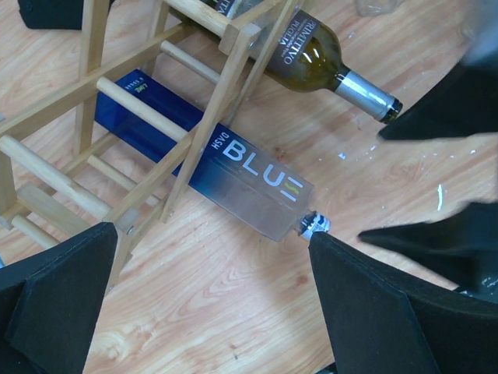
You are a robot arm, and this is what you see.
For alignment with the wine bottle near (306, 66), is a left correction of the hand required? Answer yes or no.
no
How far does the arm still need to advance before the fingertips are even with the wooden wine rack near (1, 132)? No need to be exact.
about 9 cm
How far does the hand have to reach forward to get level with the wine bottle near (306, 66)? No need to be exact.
about 24 cm
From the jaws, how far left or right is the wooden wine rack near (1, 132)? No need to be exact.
15 cm to the left
